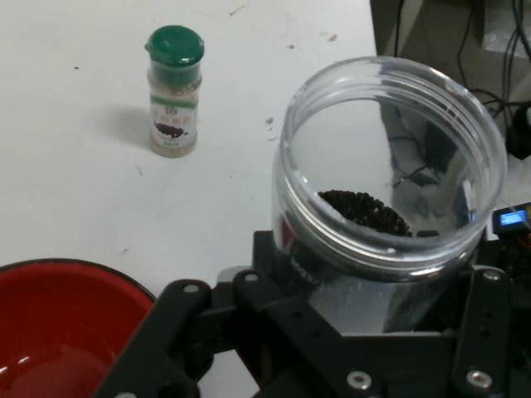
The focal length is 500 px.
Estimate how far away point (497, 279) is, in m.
0.138
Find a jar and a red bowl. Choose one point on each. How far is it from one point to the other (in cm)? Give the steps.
Jar: at (176, 49), depth ≈ 32.6 cm
Red bowl: at (70, 313), depth ≈ 29.9 cm
Difference across the image ≈ 17.4 cm
Depth difference = 32.6 - 29.9 = 2.7 cm
Straight-line distance = √(difference across the image² + depth difference²) = √(17.4² + 2.7²) = 17.6 cm
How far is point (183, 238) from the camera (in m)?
0.371
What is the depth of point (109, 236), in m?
0.364
